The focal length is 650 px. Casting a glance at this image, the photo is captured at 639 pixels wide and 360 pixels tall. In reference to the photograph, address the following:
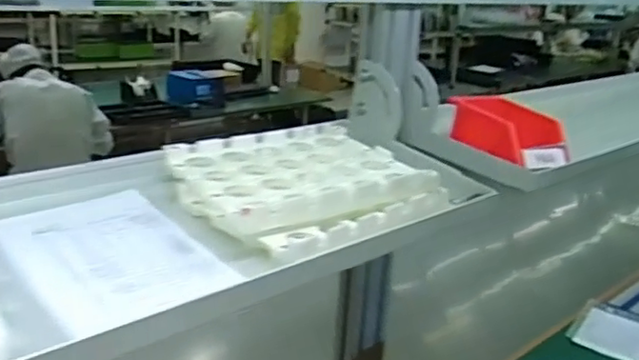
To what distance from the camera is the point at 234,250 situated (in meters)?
0.593

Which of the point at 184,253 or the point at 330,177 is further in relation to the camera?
the point at 330,177

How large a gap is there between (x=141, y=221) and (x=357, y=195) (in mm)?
213

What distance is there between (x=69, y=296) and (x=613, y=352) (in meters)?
1.394

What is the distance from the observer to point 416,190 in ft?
2.224

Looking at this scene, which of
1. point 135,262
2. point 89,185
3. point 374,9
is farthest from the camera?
point 374,9

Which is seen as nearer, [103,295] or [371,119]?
[103,295]

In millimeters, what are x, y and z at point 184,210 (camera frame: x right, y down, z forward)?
(-137, 31, 653)

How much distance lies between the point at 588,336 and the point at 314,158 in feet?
3.778

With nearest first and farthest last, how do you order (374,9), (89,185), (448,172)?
(89,185) → (448,172) → (374,9)

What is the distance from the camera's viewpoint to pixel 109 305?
0.492 metres

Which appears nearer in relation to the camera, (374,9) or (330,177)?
(330,177)

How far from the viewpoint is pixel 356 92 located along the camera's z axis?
91.8 cm

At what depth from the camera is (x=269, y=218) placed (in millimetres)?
584

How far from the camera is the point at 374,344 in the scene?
3.516ft

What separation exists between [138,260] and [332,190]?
195 mm

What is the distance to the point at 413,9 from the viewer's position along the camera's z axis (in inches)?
34.63

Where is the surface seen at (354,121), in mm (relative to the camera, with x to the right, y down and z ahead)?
(50, -84, 926)

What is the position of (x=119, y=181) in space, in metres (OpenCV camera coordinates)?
(-0.211, 0.001, 0.676)

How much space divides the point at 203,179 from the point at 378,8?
1.209ft

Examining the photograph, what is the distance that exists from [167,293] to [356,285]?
547mm

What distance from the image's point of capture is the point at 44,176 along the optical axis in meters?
0.648

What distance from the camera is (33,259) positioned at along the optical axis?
0.534 meters
